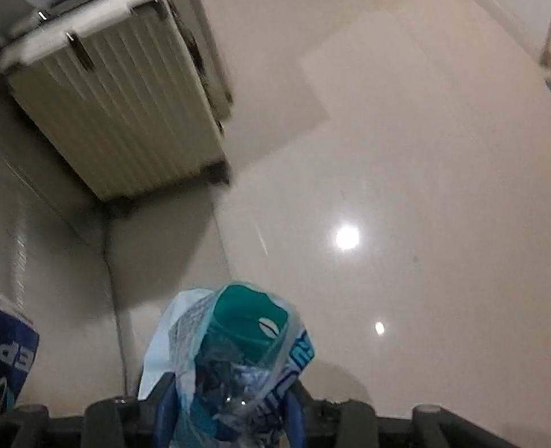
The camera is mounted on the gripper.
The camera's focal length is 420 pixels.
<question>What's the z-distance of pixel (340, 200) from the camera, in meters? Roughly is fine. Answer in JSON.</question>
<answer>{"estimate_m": 0.99}</answer>
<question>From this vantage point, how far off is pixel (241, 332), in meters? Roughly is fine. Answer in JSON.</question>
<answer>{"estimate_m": 0.12}</answer>
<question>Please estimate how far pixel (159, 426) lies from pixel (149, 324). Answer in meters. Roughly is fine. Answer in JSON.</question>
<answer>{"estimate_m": 0.87}</answer>
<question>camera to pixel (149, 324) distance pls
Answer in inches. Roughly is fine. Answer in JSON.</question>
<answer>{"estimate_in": 36}</answer>
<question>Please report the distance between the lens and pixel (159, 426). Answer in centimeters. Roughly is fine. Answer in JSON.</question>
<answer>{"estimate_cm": 9}</answer>
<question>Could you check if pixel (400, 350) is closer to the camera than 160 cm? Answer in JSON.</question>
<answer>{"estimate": true}</answer>
